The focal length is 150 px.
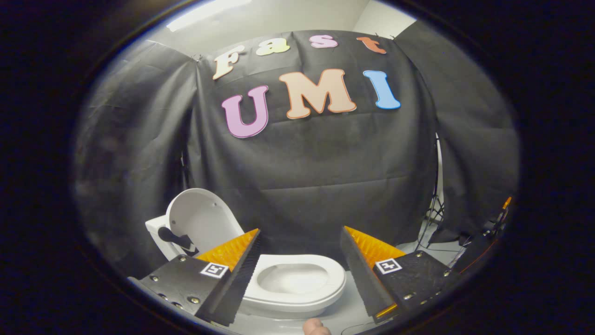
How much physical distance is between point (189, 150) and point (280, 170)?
0.633 metres

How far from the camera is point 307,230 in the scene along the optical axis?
0.790 meters

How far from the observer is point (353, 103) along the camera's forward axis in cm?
68.5

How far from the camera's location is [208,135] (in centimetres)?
81.8

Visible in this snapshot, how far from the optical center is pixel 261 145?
78.9 centimetres

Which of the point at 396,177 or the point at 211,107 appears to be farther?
the point at 211,107

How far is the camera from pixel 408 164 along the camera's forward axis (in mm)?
664

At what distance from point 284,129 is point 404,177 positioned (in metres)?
0.698

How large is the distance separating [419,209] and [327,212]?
0.570 metres

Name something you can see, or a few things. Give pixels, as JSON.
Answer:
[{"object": "tripod stand", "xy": [434, 214]}, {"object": "white toilet", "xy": [297, 284]}]

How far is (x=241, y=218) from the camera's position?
87.1 centimetres

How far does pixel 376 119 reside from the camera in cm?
67.3

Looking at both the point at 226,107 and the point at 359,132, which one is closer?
the point at 359,132

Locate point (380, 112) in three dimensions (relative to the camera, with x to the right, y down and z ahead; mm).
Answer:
(410, -366, 664)

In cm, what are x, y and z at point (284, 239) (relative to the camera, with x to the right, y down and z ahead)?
(-10.0, 44.8, 82.4)

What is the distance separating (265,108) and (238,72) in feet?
1.405

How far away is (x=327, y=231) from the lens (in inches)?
30.33
